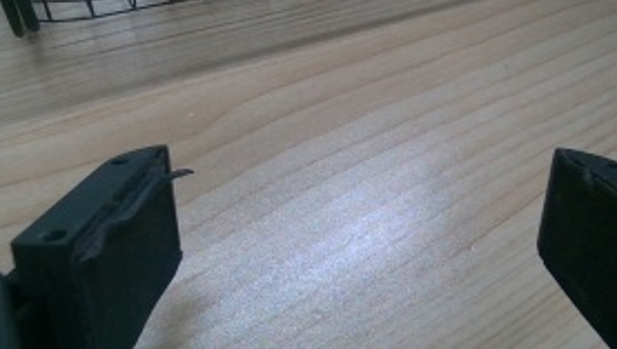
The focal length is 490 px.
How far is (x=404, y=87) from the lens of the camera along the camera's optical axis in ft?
0.567

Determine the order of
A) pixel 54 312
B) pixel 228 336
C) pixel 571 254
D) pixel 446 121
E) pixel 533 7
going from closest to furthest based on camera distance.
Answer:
pixel 54 312 < pixel 571 254 < pixel 228 336 < pixel 446 121 < pixel 533 7

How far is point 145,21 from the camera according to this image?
0.174 metres

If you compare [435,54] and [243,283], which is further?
[435,54]

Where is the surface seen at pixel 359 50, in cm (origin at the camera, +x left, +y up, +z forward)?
(-1.9, 4.7, 18.1)

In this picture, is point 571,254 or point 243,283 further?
point 243,283

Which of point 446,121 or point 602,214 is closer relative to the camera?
point 602,214

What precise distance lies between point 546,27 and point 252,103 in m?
0.136

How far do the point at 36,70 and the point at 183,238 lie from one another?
0.077m

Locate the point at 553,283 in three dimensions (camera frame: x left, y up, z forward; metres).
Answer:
(-0.071, -0.032, 0.136)

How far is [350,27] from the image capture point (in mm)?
187

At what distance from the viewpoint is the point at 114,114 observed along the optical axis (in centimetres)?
15.0

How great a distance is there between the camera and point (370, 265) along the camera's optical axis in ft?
0.435

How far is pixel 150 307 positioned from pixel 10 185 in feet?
0.222

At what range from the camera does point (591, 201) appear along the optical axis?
0.280ft

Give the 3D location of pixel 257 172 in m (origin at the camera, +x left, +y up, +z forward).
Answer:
(0.015, 0.001, 0.145)

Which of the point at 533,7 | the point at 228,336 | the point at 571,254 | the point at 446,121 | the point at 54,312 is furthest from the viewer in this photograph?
the point at 533,7

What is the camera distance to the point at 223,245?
0.428 feet

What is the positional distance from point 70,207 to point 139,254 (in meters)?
0.015

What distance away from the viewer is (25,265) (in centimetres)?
6.9

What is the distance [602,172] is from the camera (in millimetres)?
84

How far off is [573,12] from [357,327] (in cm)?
18.2

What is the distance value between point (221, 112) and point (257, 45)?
34 mm
